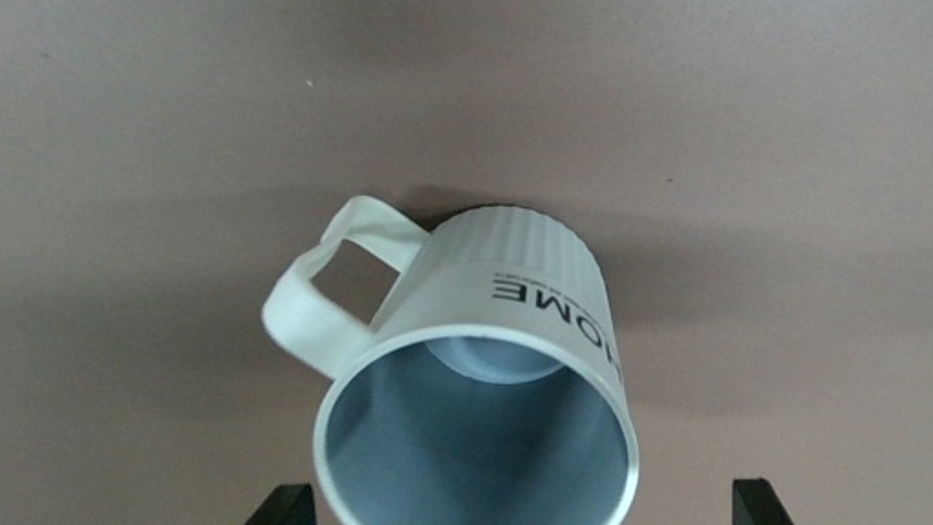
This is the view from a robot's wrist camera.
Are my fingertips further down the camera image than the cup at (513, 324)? Yes.
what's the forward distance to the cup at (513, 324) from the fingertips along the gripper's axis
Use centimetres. About 1.4 centimetres.
